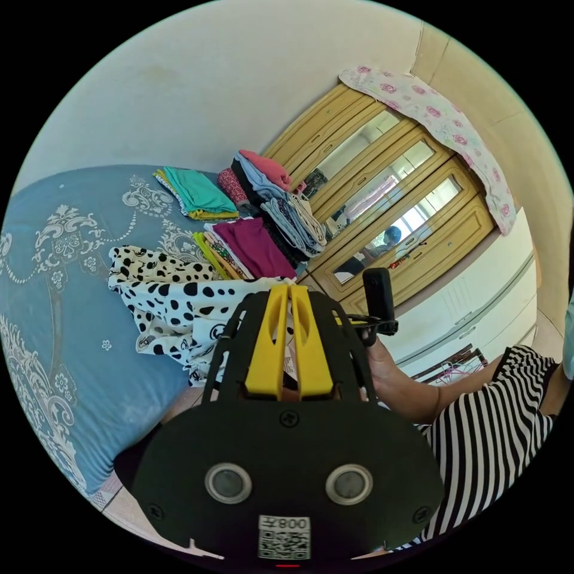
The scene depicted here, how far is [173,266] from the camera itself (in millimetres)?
358

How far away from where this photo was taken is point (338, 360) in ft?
0.232

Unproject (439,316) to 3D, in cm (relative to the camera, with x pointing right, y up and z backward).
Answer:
(119.0, -19.7, -101.0)

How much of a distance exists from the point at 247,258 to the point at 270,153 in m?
1.042

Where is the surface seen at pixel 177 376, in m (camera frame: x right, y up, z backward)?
(-0.211, -0.160, -0.249)

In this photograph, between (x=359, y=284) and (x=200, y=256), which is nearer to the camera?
(x=200, y=256)

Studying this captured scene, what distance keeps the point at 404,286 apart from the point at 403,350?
0.589 meters

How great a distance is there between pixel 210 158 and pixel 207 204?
533 millimetres

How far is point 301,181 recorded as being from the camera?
1.007 m

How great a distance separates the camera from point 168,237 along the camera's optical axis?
0.402 meters

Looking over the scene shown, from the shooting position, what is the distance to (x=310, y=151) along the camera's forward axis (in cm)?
89.4

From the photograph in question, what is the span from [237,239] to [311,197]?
841mm

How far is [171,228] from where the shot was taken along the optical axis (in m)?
0.432

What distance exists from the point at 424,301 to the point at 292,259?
1037 millimetres

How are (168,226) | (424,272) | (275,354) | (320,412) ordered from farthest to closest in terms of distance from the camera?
(424,272) > (168,226) > (275,354) > (320,412)

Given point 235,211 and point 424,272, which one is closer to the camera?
point 235,211

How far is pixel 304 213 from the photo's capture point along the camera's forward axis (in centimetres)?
69.9

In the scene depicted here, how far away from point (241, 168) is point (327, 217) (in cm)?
63.3

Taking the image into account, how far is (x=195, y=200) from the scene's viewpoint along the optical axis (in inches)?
19.13

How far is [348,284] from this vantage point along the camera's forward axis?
1.199m

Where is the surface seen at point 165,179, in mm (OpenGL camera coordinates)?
(-494, 447, -464)

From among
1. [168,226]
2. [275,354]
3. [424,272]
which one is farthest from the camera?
[424,272]
